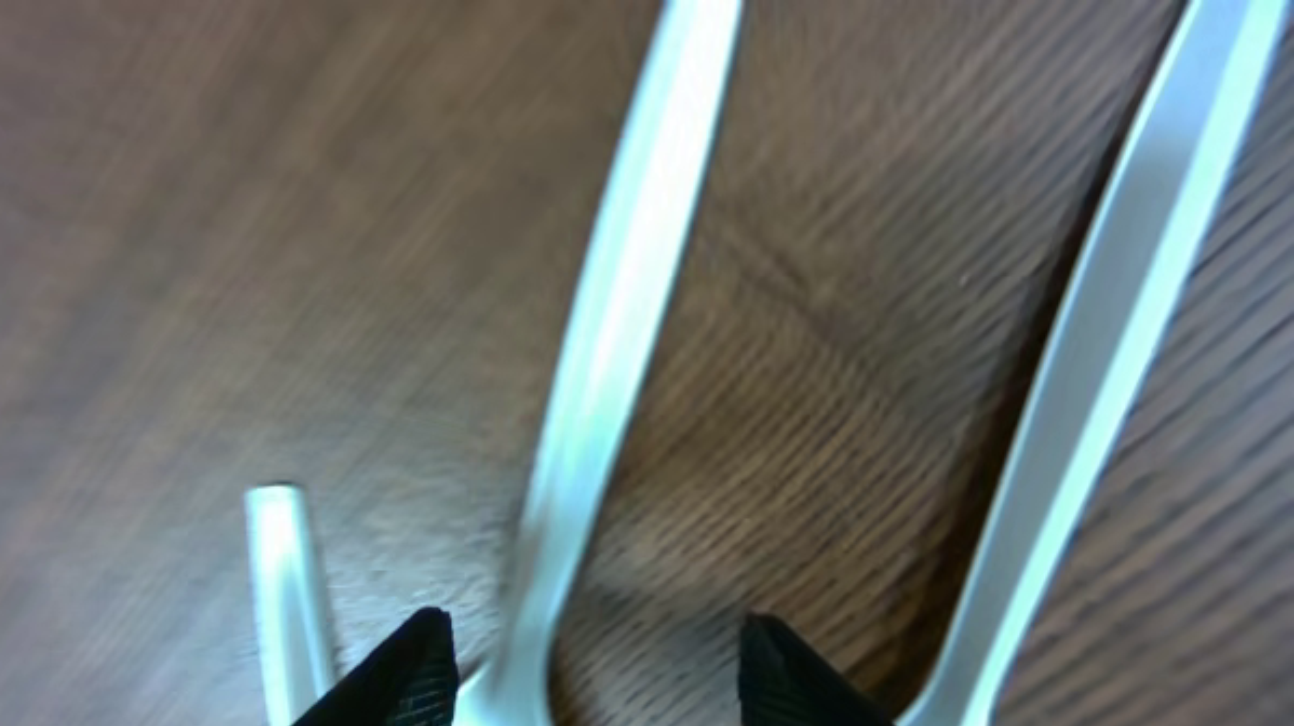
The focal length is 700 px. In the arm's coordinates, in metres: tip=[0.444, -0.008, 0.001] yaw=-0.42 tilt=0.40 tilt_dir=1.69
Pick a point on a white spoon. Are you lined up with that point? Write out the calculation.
White spoon: pixel (1180, 148)
Going straight down, the gripper lands at: (611, 610)
Offset right in the picture ≈ 0.069 m
Offset up in the picture ≈ 0.065 m
Picture right, in the arm's axes = (cos(yaw), sin(yaw)) = (cos(-0.42), sin(-0.42)) = (0.913, -0.408)
Picture up, in the arm's axes = (-sin(yaw), cos(yaw)) = (0.408, 0.913)
Move = offset right * picture right + offset up * picture up = 0.069 * (0.913, -0.408) + 0.065 * (0.408, 0.913) = (0.090, 0.031) m
Target = tip + move = (0.444, -0.008) + (0.090, 0.031) = (0.534, 0.023) m
Length of the move = sqrt(0.090^2 + 0.031^2) = 0.095 m
Lined up (within 0.02 m)? 0.095 >= 0.02, so no
